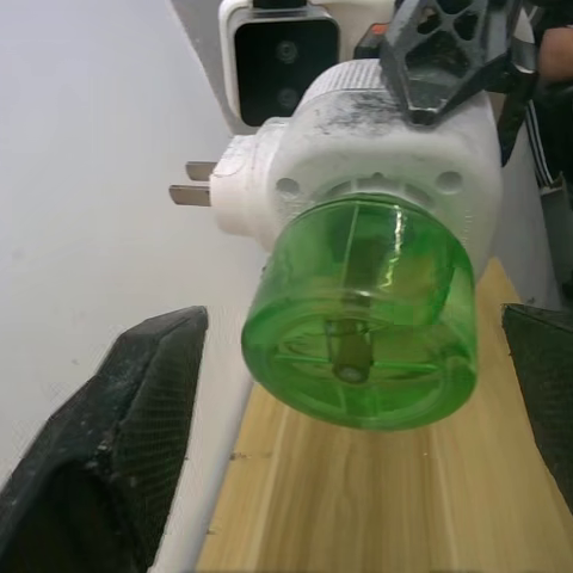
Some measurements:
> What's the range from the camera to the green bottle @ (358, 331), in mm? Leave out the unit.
87
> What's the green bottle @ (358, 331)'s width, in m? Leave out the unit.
0.044
